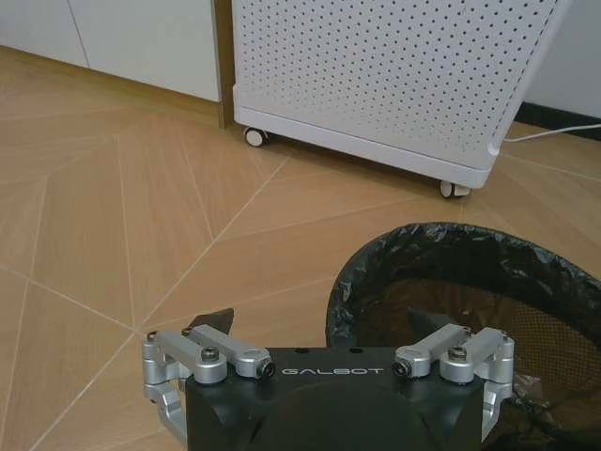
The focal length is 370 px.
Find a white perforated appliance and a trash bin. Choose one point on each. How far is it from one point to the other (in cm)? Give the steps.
White perforated appliance: pixel (411, 85), depth ≈ 65.6 cm
Trash bin: pixel (547, 300), depth ≈ 31.7 cm
Offset across the image ≈ 32.1 cm
Depth offset = 65.6 − 31.7 = 33.9 cm
Total distance = √(offset across the image² + depth offset²) = √(32.1² + 33.9²) = 46.7 cm
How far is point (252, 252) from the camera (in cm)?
65.2
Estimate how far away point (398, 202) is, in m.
0.782
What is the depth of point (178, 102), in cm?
97.5
